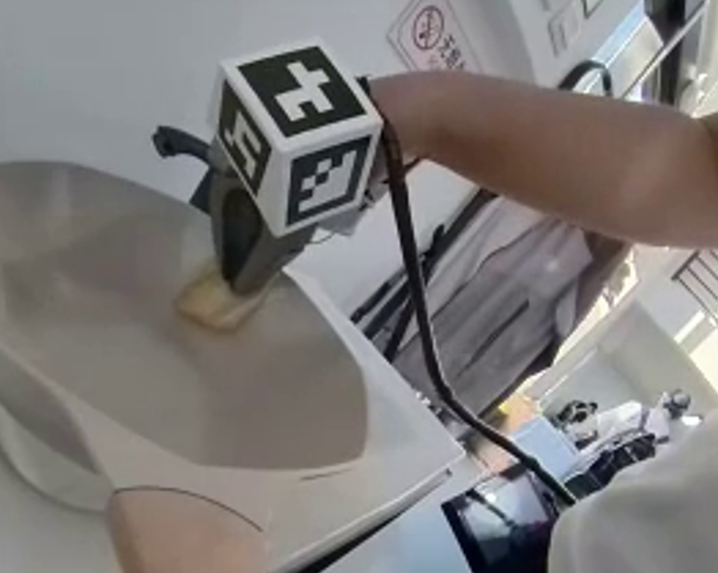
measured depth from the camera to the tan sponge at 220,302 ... 34 centimetres
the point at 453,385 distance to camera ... 113 centimetres
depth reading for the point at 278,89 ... 24 centimetres
